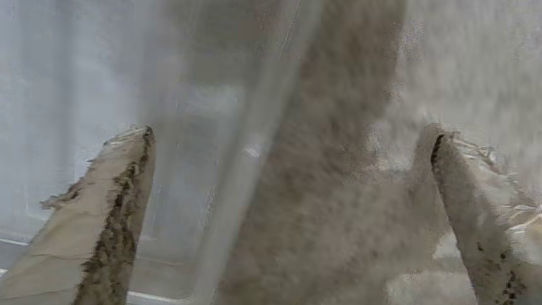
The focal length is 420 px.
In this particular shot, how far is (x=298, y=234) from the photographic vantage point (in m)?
0.16

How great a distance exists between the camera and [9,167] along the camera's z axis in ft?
0.45

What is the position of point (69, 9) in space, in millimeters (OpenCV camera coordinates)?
(-53, -37, 109)

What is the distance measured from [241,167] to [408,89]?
0.06 metres

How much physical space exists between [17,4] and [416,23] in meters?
0.10

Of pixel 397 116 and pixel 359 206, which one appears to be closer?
pixel 397 116

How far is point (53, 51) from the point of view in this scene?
0.378ft

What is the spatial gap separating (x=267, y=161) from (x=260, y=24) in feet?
0.15

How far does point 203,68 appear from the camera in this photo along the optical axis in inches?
4.69

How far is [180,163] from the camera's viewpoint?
0.454ft

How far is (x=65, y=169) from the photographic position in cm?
13.9

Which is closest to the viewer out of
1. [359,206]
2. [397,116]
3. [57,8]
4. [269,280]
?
[57,8]

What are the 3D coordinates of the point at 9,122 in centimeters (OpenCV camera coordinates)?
(-8.2, -0.9, 12.8)

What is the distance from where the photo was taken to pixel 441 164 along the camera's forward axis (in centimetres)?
13.2

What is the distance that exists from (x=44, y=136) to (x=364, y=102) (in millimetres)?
101

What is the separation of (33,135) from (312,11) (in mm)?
94

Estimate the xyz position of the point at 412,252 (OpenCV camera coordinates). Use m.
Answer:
(0.056, 0.040, 0.166)

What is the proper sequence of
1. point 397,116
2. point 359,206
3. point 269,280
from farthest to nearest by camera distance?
point 269,280 > point 359,206 > point 397,116

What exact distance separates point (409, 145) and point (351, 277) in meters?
0.07

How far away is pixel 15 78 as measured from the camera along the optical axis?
0.392 feet

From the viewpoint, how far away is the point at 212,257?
0.17 meters

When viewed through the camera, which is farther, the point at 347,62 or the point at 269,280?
the point at 269,280

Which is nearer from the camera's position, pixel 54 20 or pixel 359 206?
pixel 54 20
